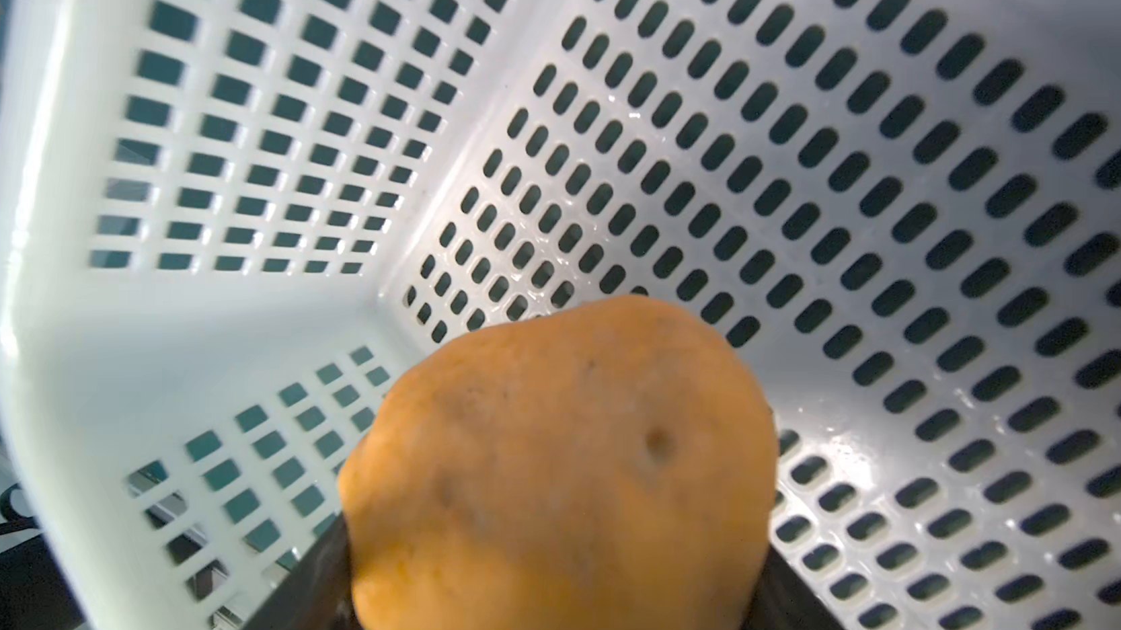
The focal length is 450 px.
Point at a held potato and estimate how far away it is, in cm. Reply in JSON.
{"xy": [560, 491], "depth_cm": 7.0}
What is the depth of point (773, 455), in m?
0.077
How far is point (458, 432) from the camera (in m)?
0.077
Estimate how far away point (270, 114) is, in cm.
11.8
